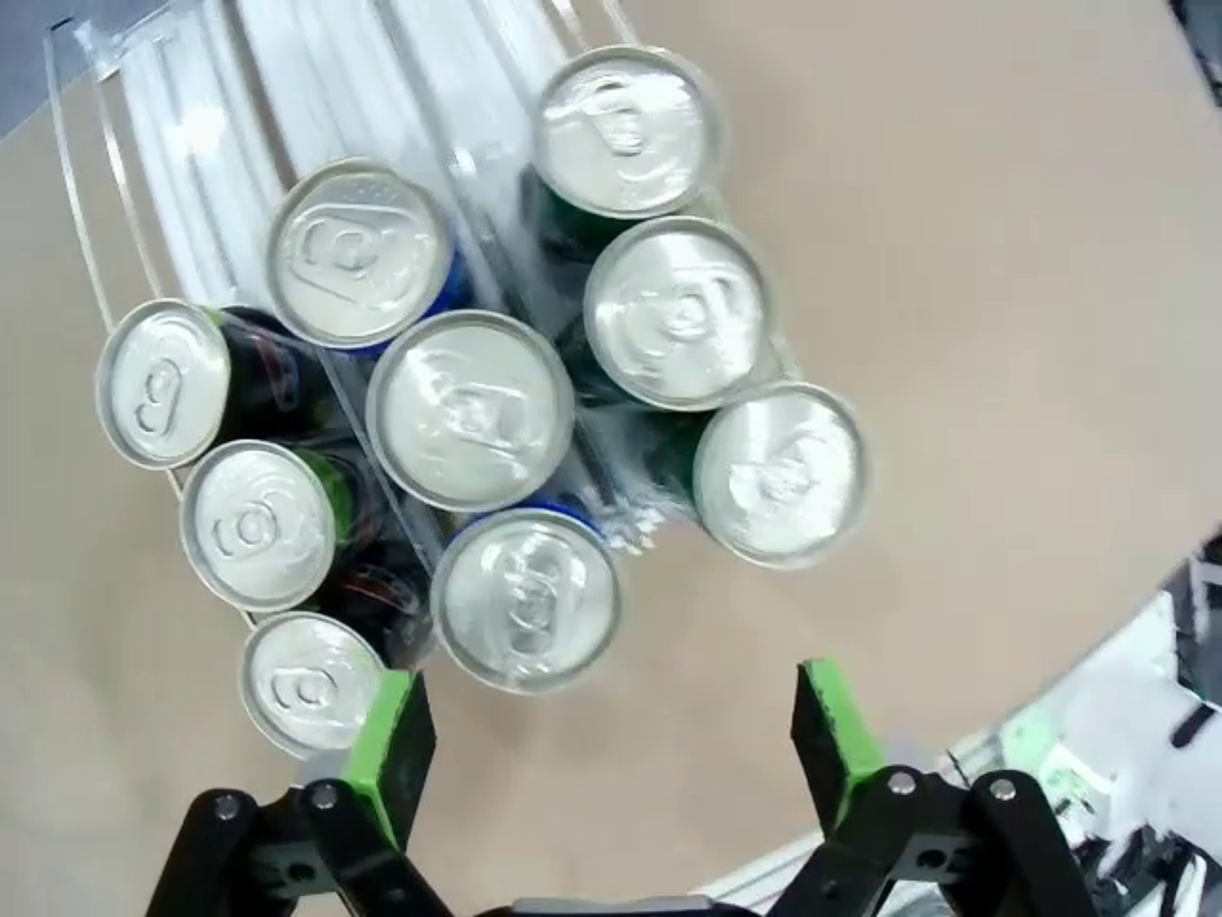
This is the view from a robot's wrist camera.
farther from viewpoint the rack vs the beverage can: The rack.
width of the beverage can in scene: 54mm.
distance between the beverage can near column 480, row 409 and the rack near column 144, row 115: 289mm.
